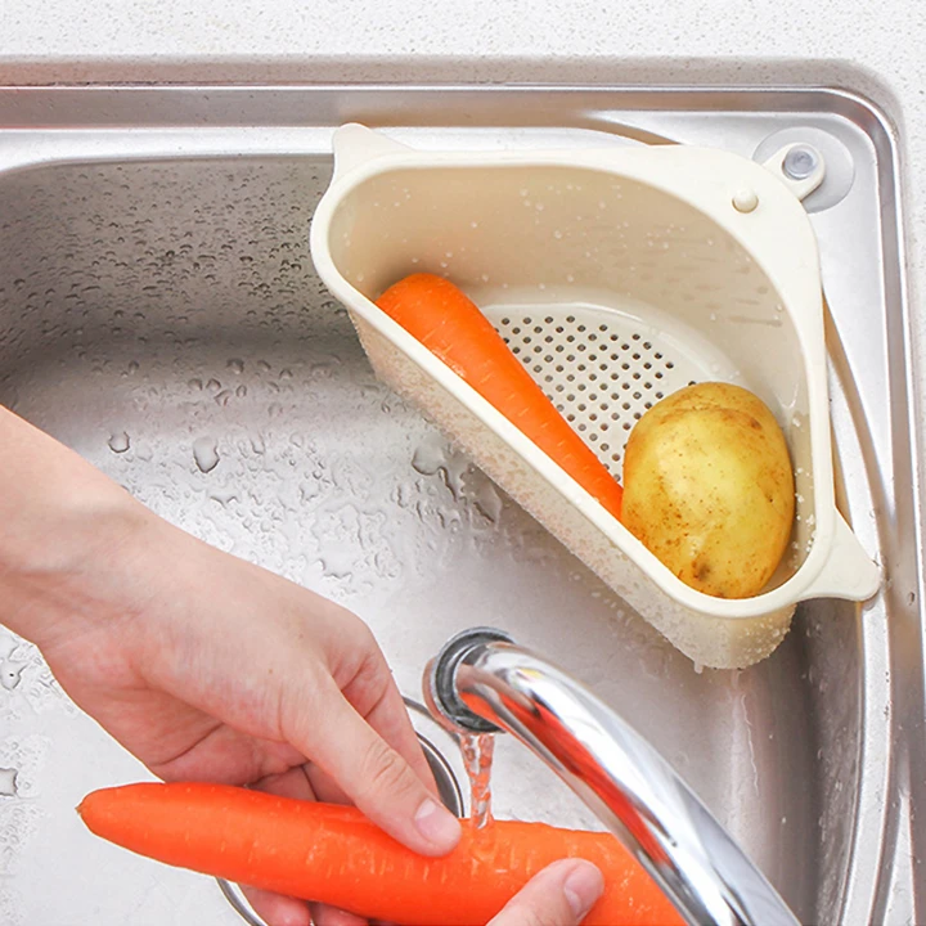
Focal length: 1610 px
Input: what depth is the orange carrot in strainer @ (495,376) at
Output: In this image, the depth of the orange carrot in strainer @ (495,376) is roughly 64.9 centimeters.
Input: For this image, determine the depth of the yellow potato.
Output: The depth at the yellow potato is 58.4 centimeters.
Input: Determine whether pixel (259,270) is located at a distance greater than 100 centimeters from the camera.
Output: no
Input: If I drew a straight line from the yellow potato @ (711,489) to the orange carrot in strainer @ (495,376), how long would it be?
Output: As the crow flies, the yellow potato @ (711,489) to the orange carrot in strainer @ (495,376) is 11.0 centimeters.
